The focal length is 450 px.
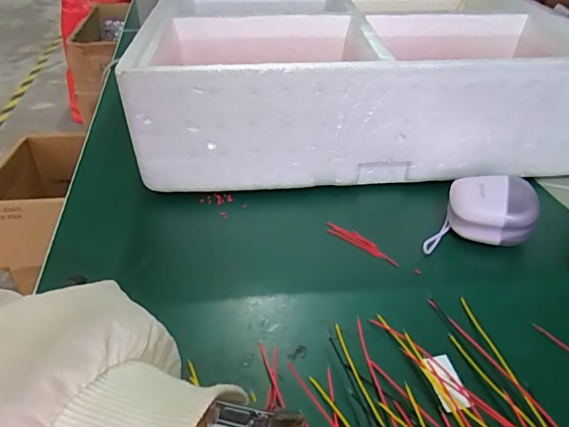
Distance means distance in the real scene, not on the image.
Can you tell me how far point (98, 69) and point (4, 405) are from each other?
4.056ft

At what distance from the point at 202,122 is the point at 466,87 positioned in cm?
19.4

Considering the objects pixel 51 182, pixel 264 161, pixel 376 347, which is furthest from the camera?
pixel 51 182

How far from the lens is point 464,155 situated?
35.2 centimetres

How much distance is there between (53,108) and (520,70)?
2.203m

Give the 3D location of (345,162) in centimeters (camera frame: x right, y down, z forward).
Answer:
(4.9, -4.0, 34.9)

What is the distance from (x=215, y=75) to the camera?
0.300 meters

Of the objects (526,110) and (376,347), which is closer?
(376,347)

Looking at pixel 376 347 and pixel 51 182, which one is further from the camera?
pixel 51 182

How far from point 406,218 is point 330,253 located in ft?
0.236

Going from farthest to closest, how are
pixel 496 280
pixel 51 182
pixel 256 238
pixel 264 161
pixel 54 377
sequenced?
pixel 51 182
pixel 256 238
pixel 264 161
pixel 496 280
pixel 54 377

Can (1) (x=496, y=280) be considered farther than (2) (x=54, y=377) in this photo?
Yes

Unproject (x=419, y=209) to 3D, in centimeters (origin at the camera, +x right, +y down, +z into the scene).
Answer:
(11.6, -0.3, 37.9)

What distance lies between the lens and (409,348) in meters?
0.242

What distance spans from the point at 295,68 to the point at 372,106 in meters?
0.063

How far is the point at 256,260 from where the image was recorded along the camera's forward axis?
15.41 inches

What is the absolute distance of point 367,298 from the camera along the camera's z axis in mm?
282

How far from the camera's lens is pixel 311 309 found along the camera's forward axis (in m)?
0.277

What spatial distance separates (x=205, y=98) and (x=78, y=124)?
1915 mm

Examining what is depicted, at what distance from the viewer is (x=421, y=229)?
378 millimetres

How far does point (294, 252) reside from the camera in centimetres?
39.0

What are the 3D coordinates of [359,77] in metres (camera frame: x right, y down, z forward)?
(0.053, -0.094, 0.305)

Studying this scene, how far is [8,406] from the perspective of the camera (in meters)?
0.155
